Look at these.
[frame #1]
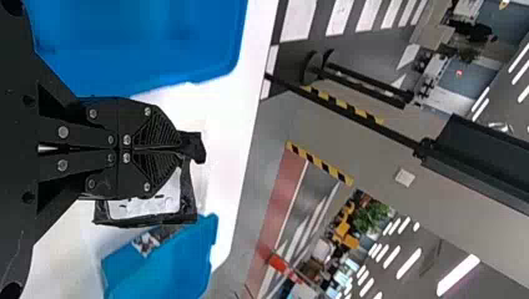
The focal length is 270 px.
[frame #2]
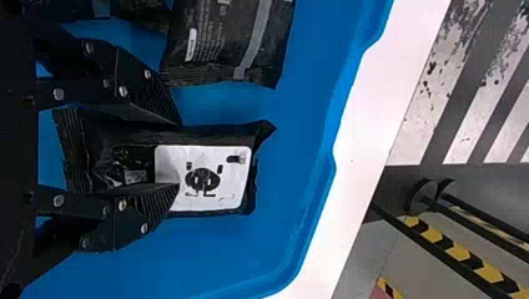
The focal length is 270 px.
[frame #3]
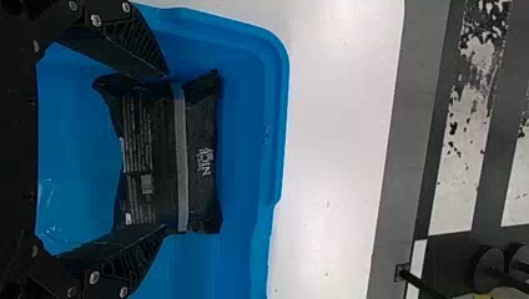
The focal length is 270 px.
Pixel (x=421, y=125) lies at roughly 1.4 meters from the camera.
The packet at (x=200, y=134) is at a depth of 0.2 meters.
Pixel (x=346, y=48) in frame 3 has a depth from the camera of 0.3 meters.
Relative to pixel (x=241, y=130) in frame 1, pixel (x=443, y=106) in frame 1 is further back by 9.9 meters.
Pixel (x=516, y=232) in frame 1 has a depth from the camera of 1.9 meters.
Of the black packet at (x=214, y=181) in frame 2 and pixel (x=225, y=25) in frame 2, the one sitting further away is the black packet at (x=214, y=181) in frame 2.
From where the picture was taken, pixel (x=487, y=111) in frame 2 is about 2.1 meters away.
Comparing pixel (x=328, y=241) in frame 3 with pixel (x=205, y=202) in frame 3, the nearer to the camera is pixel (x=205, y=202) in frame 3.
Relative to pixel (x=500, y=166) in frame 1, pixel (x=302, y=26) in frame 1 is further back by 0.8 meters.
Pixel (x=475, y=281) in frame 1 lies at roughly 3.7 meters from the camera.
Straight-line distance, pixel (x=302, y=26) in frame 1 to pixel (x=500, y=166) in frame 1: 1.5 meters.
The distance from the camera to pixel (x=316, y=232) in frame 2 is 0.3 meters.
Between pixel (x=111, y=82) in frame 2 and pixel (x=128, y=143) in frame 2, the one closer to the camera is pixel (x=111, y=82) in frame 2.
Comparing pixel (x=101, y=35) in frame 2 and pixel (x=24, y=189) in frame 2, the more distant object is pixel (x=101, y=35) in frame 2.
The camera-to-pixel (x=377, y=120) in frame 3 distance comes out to 0.3 meters.
